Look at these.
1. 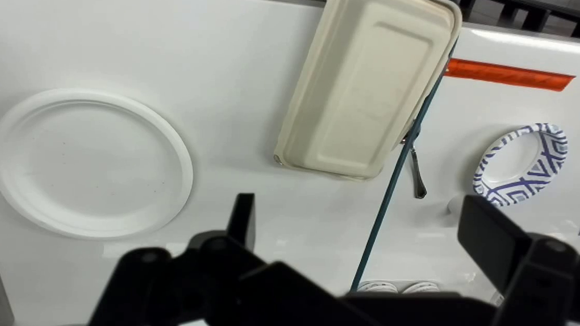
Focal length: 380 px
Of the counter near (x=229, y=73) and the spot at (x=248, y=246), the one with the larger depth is the counter near (x=229, y=73).
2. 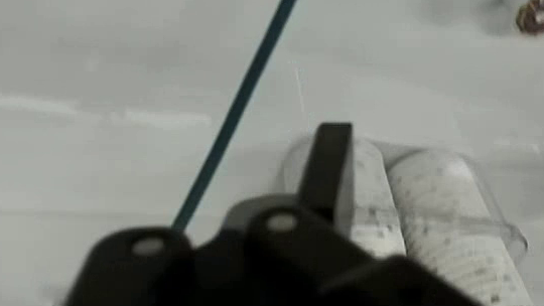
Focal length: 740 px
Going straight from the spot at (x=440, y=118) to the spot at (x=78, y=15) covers 32.6 centimetres.
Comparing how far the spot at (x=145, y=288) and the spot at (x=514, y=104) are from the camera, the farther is the spot at (x=514, y=104).
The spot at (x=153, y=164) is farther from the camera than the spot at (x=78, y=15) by 12.2 centimetres.
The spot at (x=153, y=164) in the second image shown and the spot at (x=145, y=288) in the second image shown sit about 57.6 centimetres from each other.
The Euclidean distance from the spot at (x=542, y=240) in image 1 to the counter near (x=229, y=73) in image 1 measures 38.1 centimetres.
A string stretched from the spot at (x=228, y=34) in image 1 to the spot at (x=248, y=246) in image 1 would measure 34.1 centimetres.
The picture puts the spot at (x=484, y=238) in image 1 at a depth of 14.1 centimetres.
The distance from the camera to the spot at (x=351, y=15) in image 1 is 37.8 centimetres.
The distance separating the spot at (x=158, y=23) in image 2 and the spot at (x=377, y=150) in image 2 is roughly 23.4 centimetres.
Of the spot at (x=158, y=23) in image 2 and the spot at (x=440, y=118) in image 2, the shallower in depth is the spot at (x=158, y=23) in image 2.
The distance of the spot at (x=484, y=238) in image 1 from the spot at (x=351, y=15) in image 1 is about 29.3 centimetres.
